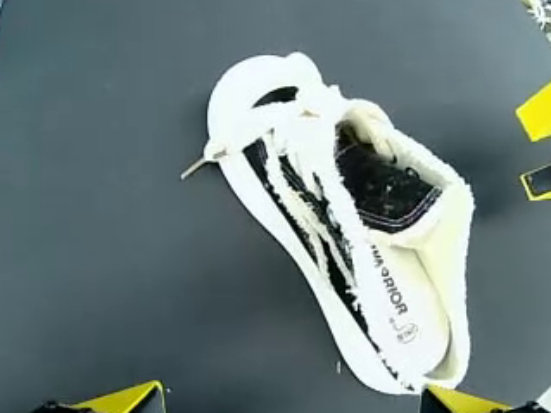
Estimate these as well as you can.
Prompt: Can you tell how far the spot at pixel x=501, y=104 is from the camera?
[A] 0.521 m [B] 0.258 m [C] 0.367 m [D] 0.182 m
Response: [C]

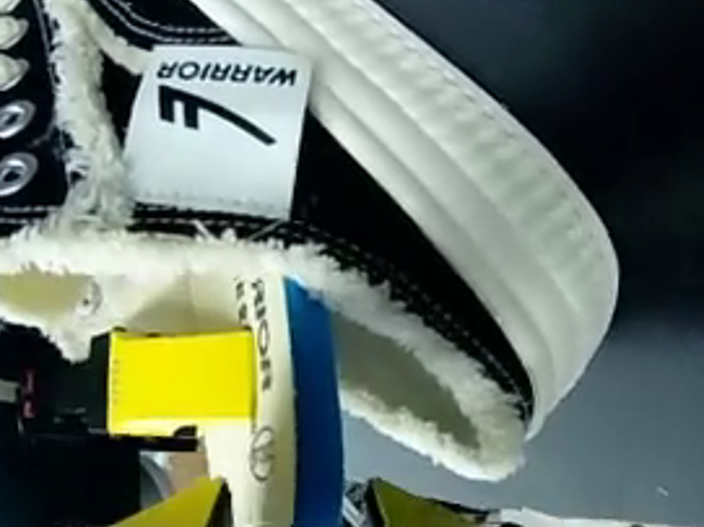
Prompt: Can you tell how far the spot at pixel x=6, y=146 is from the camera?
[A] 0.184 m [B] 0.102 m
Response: [B]

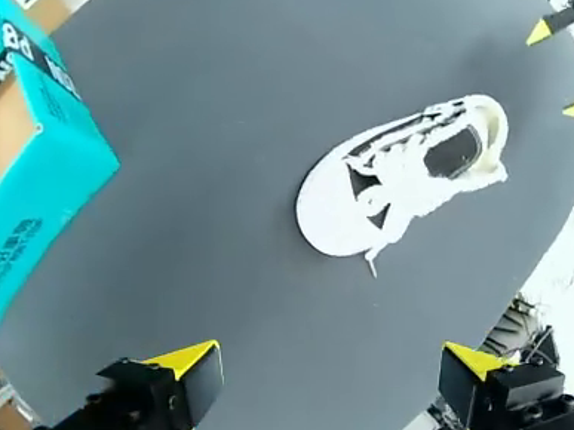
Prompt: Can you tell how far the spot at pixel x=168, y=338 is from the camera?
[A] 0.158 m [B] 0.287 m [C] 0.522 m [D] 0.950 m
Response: [B]

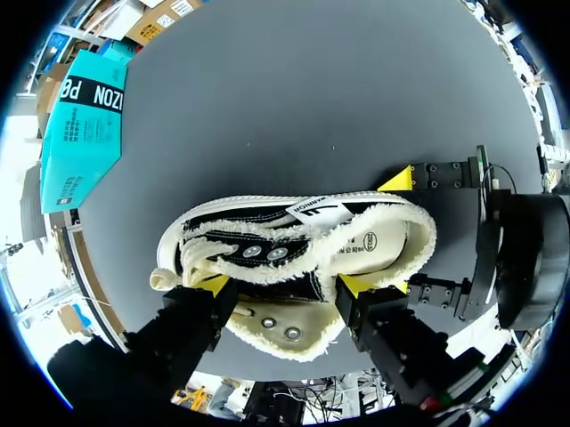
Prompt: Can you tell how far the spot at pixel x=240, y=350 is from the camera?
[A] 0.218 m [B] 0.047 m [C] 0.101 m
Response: [A]

